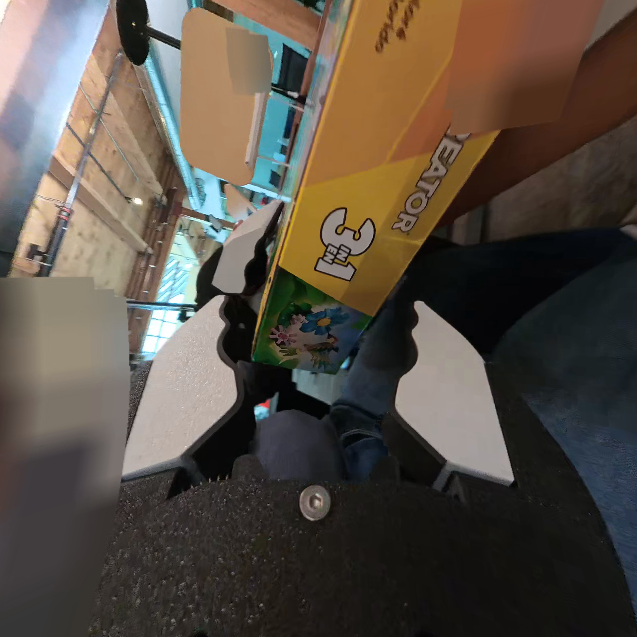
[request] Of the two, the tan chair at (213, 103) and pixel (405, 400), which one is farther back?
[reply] That would be the tan chair at (213, 103).
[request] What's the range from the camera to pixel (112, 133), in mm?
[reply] Roughly 4209 mm.
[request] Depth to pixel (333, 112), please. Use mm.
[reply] 85 mm.
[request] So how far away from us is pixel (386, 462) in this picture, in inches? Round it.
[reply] Depth: 2 in.
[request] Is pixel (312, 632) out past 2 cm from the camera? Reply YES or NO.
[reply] YES
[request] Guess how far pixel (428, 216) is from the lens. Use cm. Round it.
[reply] Somewhere near 10 cm.
